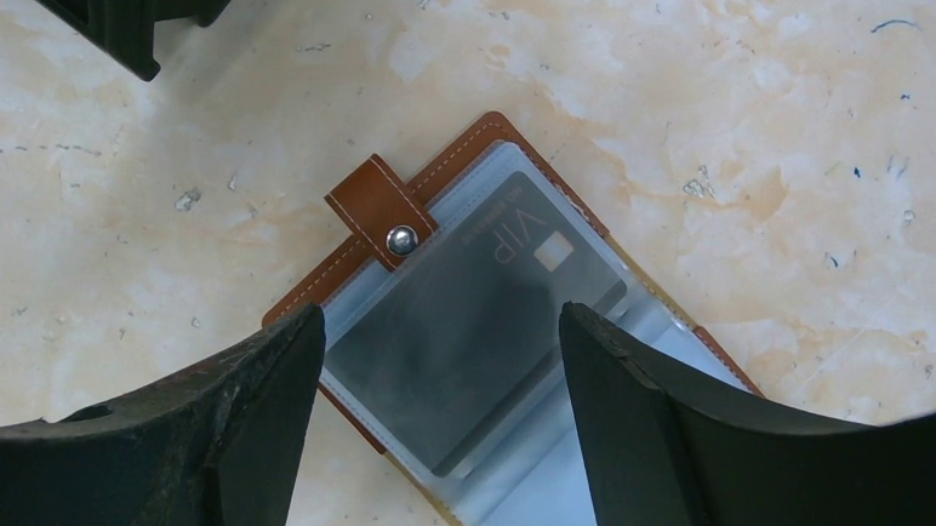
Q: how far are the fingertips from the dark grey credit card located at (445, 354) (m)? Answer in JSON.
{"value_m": 0.021}

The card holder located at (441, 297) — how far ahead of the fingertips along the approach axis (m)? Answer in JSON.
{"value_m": 0.011}

